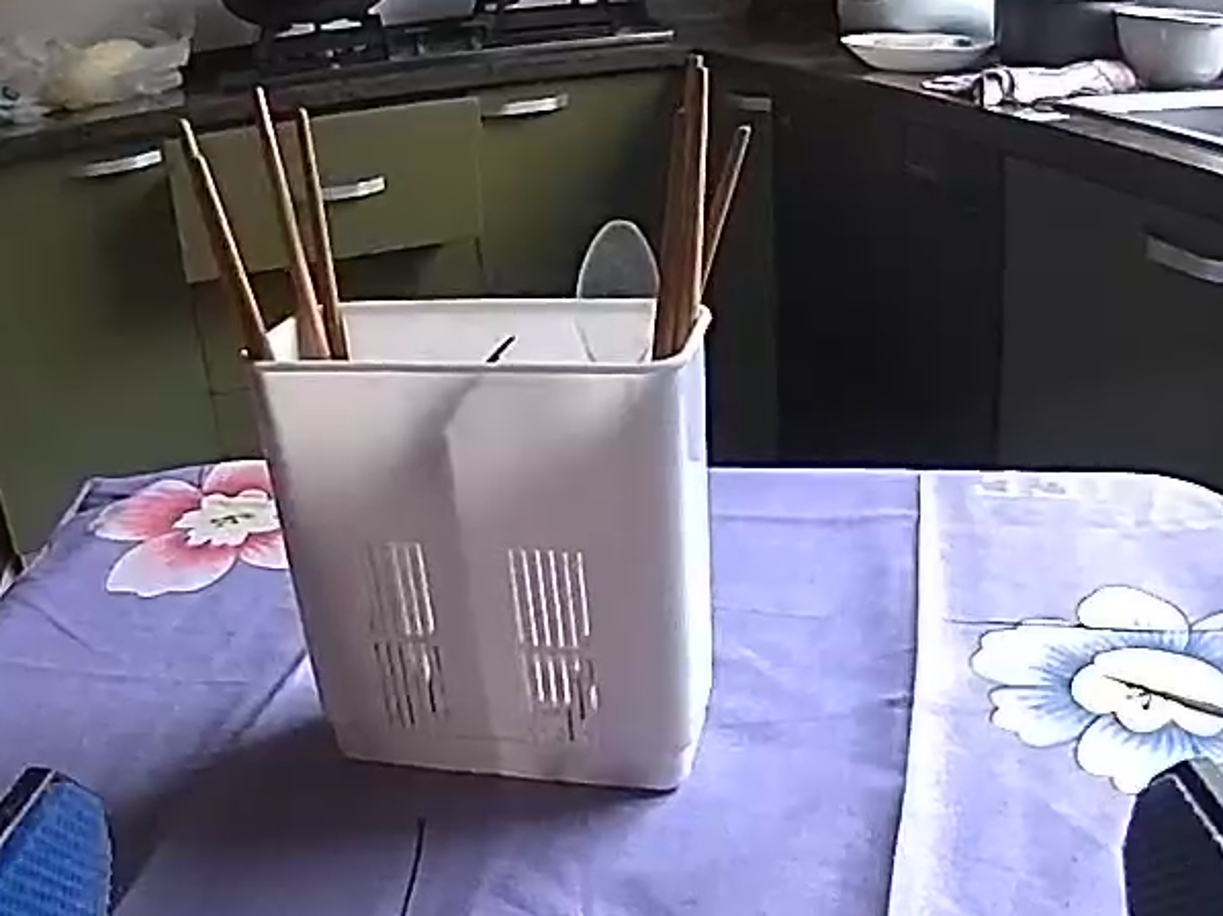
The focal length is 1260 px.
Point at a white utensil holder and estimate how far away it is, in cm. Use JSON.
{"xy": [491, 481], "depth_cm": 38.2}
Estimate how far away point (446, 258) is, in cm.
202.3
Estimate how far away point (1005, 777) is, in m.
0.411
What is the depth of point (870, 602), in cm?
52.7
